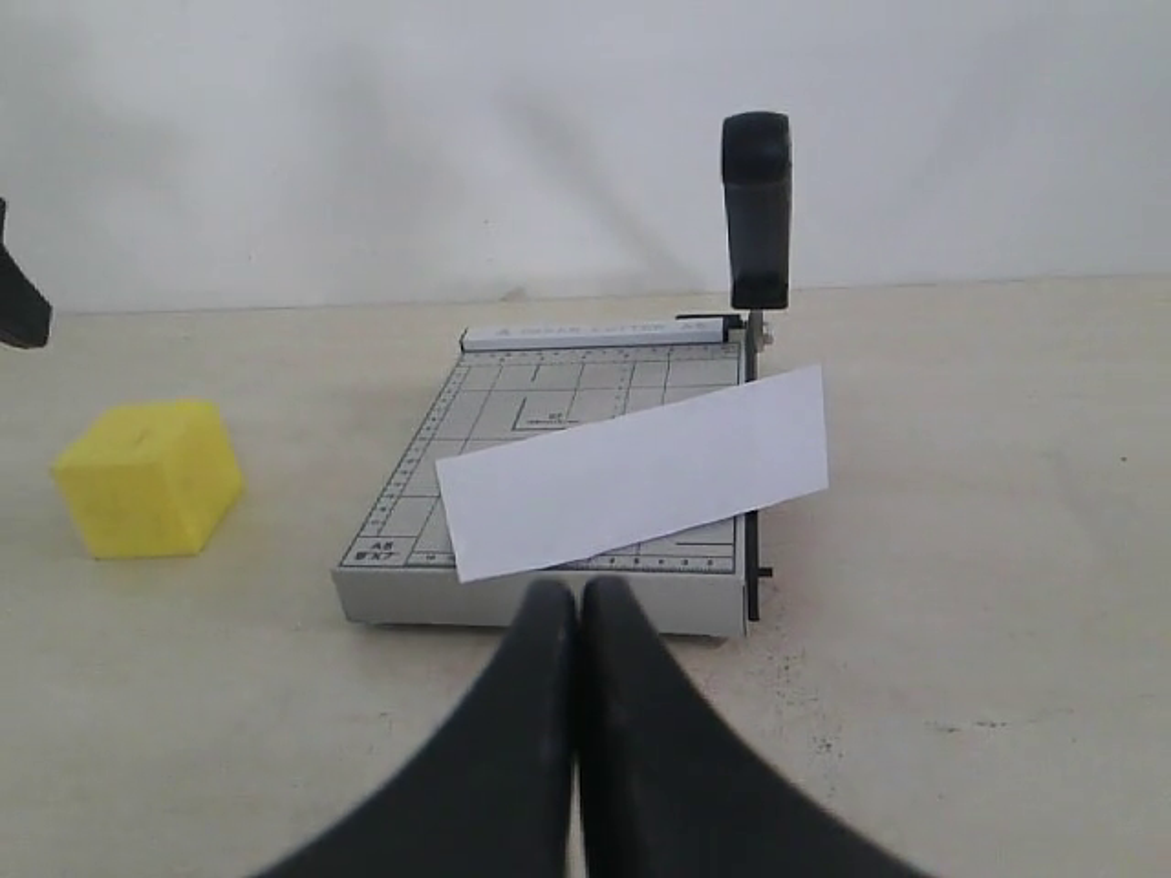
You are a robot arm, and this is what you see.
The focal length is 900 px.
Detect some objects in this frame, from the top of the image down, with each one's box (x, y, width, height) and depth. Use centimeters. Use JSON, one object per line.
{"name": "paper cutter", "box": [333, 112, 459, 525], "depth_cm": 52.0}
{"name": "white paper sheet", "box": [437, 366, 392, 216], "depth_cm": 41.7}
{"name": "yellow cube", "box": [51, 399, 192, 159], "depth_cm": 45.4}

